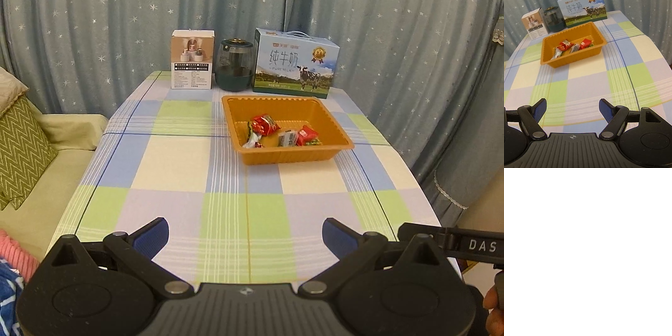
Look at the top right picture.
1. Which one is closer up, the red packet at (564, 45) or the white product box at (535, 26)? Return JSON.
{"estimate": "red packet"}
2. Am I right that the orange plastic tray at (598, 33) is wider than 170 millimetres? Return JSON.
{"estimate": true}
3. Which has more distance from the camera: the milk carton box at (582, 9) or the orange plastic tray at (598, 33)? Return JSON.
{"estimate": "milk carton box"}
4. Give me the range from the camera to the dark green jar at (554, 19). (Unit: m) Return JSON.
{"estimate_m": 0.691}
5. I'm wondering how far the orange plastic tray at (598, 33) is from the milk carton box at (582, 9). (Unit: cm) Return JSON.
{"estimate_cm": 28.8}
